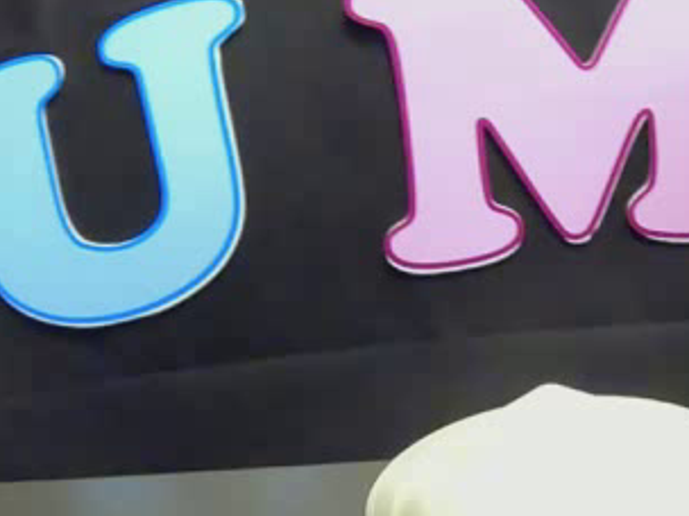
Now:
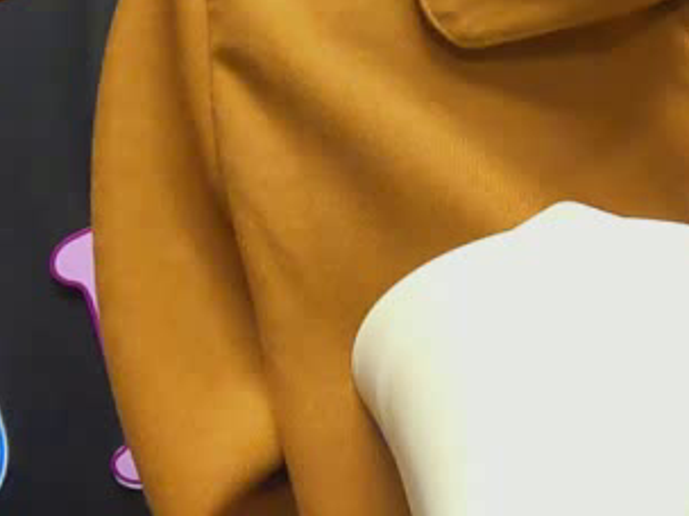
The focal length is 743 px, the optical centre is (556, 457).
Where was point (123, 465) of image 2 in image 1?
[401, 242]
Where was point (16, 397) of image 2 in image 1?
[268, 153]
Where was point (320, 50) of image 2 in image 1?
out of view
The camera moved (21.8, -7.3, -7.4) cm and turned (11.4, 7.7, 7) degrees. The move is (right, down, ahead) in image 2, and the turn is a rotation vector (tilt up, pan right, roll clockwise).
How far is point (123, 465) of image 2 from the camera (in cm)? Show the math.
In image 1: (401, 242)
Lens distortion: too large to triangulate
Depth: about 68.3 cm
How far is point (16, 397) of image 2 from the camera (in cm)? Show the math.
In image 1: (268, 153)
Lens distortion: too large to triangulate
Depth: about 62.2 cm
